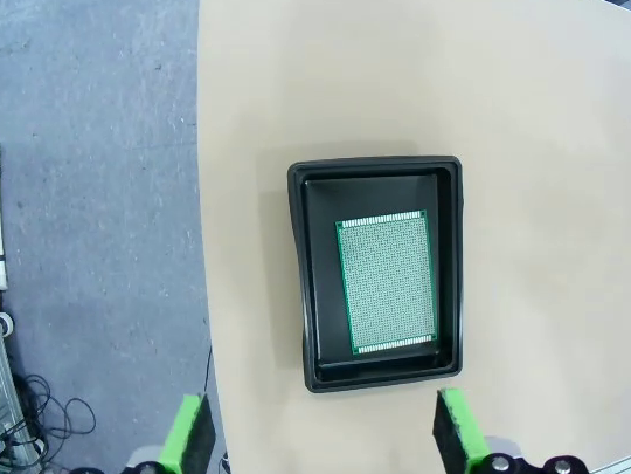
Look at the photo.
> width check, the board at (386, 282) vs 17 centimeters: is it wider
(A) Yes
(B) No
B
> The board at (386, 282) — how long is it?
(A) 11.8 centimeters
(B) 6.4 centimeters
A
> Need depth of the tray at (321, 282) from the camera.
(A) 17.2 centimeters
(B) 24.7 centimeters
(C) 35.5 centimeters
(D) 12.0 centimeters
C
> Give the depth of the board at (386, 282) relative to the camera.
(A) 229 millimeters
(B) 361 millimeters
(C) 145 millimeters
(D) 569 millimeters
B
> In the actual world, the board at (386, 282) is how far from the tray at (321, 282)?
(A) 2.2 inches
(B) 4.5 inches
A
